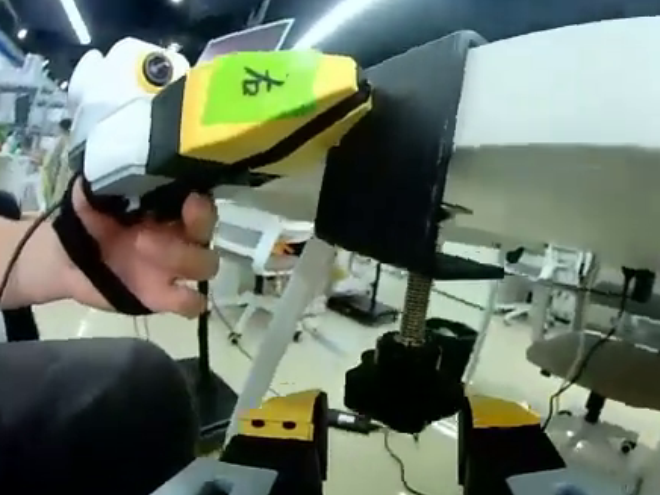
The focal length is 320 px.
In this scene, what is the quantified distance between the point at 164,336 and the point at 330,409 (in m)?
0.914

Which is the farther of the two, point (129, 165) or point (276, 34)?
point (276, 34)

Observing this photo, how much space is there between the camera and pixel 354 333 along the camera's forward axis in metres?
1.781

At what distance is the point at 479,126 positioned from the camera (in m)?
0.053

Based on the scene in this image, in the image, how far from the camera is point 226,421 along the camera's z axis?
81.9 cm

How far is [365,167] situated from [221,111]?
4.3 centimetres

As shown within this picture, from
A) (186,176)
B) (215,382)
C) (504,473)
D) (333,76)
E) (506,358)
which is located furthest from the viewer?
(506,358)

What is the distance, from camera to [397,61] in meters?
0.073

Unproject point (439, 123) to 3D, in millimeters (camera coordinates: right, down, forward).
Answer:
(22, -26, 60)

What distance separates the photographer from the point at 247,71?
0.247 feet

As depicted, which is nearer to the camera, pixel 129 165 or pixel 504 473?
pixel 504 473

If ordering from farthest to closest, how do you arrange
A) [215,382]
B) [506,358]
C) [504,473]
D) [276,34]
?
[506,358] > [215,382] > [276,34] > [504,473]

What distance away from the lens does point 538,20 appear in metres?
1.916

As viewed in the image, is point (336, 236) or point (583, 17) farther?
point (583, 17)

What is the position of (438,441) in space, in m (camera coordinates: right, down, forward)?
(0.330, 0.664, 0.891)

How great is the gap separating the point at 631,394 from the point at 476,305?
2.060 metres

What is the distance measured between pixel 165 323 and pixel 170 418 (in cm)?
155.1

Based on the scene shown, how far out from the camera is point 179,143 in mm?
82

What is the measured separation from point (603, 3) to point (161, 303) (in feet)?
10.654

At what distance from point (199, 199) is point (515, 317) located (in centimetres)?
261.3

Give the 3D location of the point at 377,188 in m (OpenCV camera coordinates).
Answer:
(0.011, -0.014, 0.076)

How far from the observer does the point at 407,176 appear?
6.7 centimetres

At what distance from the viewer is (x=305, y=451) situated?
0.071 m
